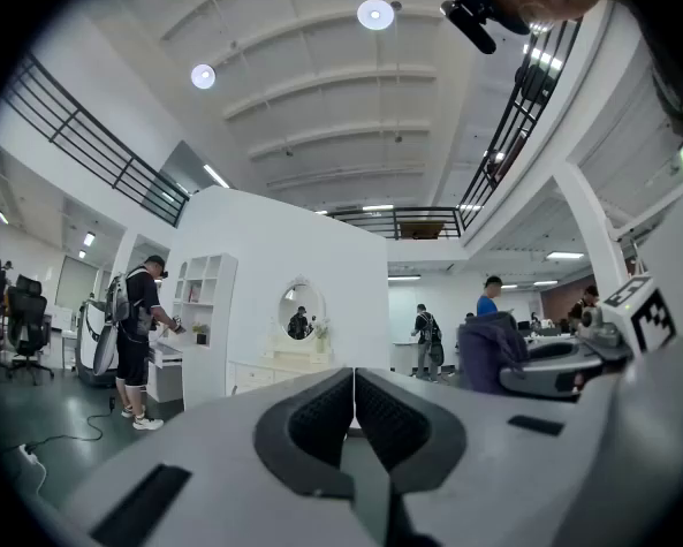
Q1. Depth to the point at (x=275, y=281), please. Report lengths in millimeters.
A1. 1959 millimeters

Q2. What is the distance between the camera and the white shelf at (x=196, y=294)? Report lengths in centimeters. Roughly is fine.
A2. 196 centimeters

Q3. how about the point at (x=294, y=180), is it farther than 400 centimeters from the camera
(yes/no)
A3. Yes

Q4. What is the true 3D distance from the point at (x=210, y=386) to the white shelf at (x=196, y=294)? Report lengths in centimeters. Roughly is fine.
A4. 119 centimeters

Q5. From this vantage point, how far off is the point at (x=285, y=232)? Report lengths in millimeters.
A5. 2180 millimeters

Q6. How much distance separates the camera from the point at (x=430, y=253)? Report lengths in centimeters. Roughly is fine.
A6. 331 centimeters

